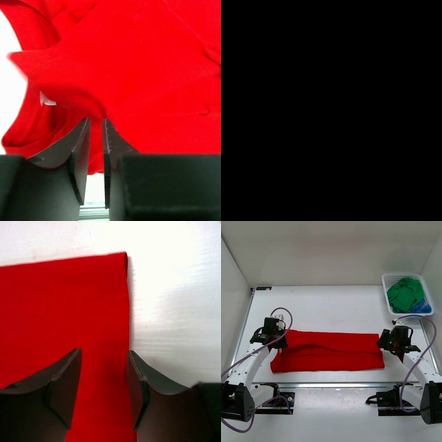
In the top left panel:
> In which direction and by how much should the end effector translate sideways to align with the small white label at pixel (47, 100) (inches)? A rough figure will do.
2 inches to the left
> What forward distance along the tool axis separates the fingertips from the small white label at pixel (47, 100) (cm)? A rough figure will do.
around 6 centimetres
